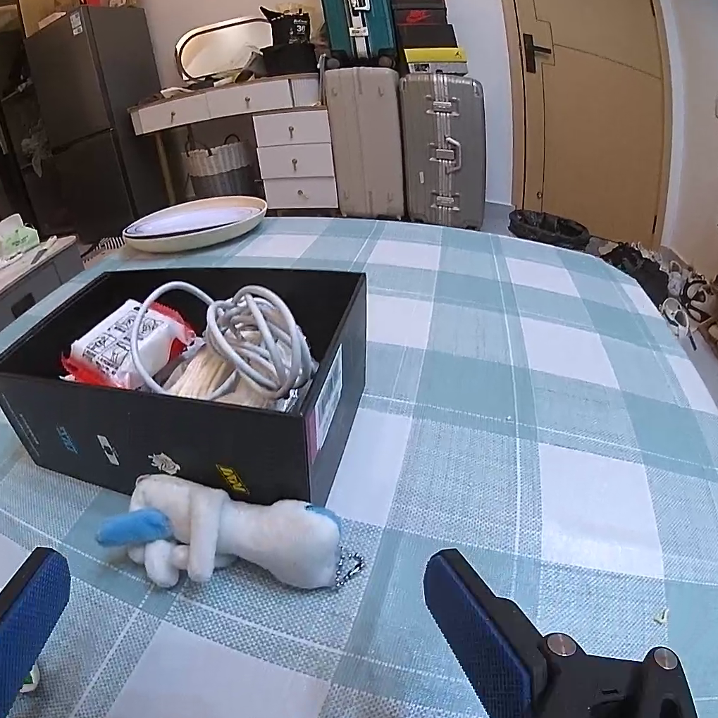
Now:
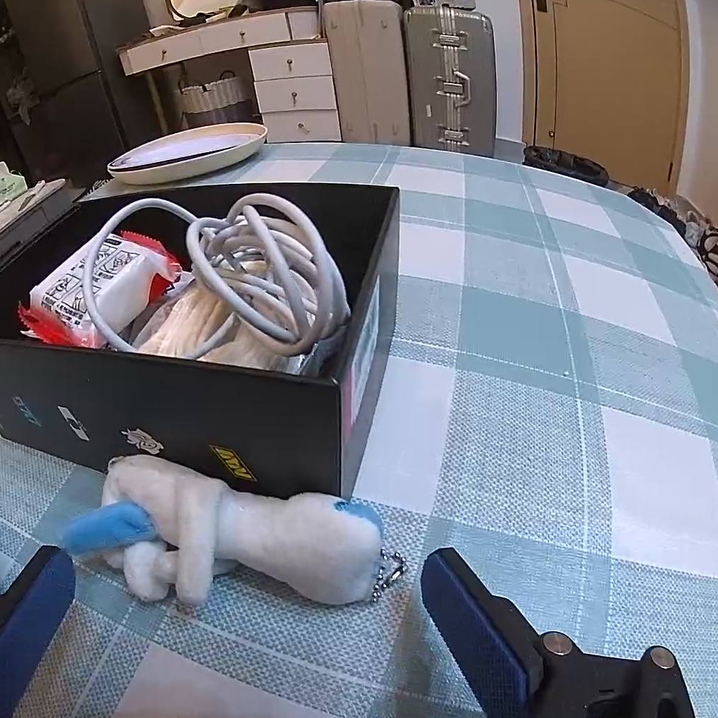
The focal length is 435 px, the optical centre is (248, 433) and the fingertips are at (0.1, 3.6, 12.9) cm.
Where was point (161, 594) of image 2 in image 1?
[174, 580]
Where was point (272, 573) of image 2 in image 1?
[259, 562]
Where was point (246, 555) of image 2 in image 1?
[241, 548]
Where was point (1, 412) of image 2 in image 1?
[40, 440]
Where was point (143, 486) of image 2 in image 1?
[164, 496]
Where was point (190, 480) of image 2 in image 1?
[200, 490]
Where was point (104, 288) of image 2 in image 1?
[138, 347]
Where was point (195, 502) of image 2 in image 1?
[204, 505]
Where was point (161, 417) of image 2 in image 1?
[179, 443]
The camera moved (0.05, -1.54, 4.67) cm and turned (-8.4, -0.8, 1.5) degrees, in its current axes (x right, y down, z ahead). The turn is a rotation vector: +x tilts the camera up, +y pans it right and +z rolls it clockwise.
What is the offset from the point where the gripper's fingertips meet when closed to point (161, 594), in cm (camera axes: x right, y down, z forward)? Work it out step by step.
Match in image 1: (174, 580)
Lens distortion: small
With the camera's turn undone = (174, 580) rotated by (8.4, 0.8, -1.5) degrees = (186, 513)
Parallax in y = 513 − 594 = -81 px
Pixels from centre = 513 − 433 = 80 px
Depth = (focal length × move down − pixels from centre × move ahead) ÷ parallax = (435 × (-1.54) − 80 × 4.67) ÷ (-81) = (-669.9 − 373.6) ÷ (-81) = -1043.5 ÷ (-81) = 12.9 cm
Right of the camera ≈ -2.7 cm
Down from the camera ≈ 5.0 cm
From the fingertips = (right, down, depth) − fingertips = (-2.7, 5.0, 12.9) − (0.1, 3.6, 12.9) = (-2.8, 1.4, 0.0) cm
Between the fingers? maybe
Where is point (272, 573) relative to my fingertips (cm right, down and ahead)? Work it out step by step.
Match in image 1: (259, 562)
Lens distortion: small
With the camera's turn undone = (259, 562) rotated by (8.4, 0.8, -1.5) degrees = (267, 495)
Parallax in y = 495 − 573 = -78 px
Pixels from centre = 495 − 433 = 62 px
Depth = (focal length × move down − pixels from centre × move ahead) ÷ parallax = (435 × (-1.54) − 62 × 4.67) ÷ (-78) = (-669.9 − 289.54) ÷ (-78) = -959.44 ÷ (-78) = 12.3 cm
Right of the camera = (x − centre x) × depth ÷ focal length = (272 − 248) × 12.3 ÷ 435 = 0.7 cm
Down from the camera = (y − centre y) × depth ÷ focal length = (573 − 433) × 12.3 ÷ 435 = 4.0 cm
From the fingertips = (right, down, depth) − fingertips = (0.7, 4.0, 12.3) − (0.1, 3.6, 12.9) = (0.6, 0.4, -0.6) cm
Between the fingers? yes
